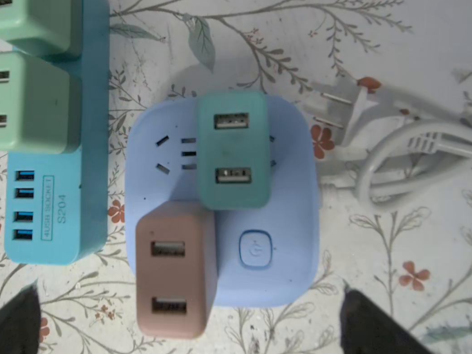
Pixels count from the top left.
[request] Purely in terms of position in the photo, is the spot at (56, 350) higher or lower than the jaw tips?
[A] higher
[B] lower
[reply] B
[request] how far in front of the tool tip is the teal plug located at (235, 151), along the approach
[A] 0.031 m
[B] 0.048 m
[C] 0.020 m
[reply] A
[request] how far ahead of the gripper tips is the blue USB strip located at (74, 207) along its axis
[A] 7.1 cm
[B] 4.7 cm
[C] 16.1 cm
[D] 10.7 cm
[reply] A
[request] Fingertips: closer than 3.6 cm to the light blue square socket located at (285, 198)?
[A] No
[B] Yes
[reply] A
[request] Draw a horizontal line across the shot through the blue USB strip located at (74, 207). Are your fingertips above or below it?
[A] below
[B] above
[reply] A
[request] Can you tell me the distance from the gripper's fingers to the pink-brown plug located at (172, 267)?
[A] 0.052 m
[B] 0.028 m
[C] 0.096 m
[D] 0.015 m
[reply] D
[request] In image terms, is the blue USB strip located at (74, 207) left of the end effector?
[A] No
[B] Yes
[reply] B
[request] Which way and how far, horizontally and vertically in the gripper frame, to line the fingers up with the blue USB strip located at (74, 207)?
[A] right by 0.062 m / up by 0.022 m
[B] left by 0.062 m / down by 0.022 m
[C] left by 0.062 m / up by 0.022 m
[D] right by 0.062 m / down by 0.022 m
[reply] B
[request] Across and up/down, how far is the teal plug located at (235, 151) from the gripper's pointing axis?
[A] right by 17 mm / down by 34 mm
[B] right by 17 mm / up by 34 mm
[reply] B
